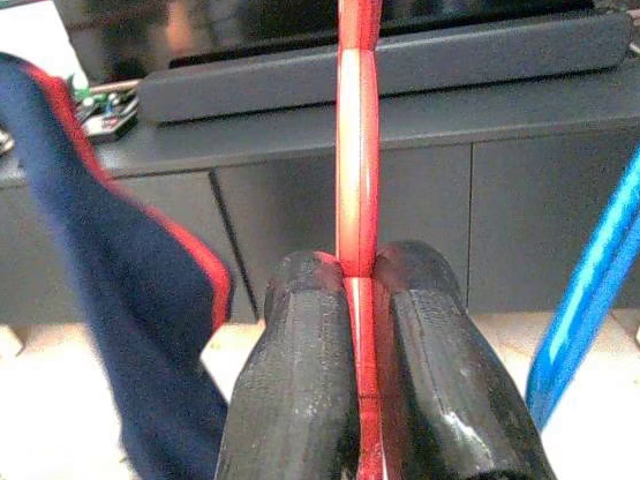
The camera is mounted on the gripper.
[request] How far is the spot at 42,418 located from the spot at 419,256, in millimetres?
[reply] 1135 millimetres
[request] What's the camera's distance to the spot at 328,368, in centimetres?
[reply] 6.1 centimetres
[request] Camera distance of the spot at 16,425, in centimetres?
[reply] 97.6 centimetres
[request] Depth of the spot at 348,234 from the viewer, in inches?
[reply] 4.0 inches
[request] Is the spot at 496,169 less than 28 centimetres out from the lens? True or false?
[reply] false
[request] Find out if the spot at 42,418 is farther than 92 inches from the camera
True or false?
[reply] false
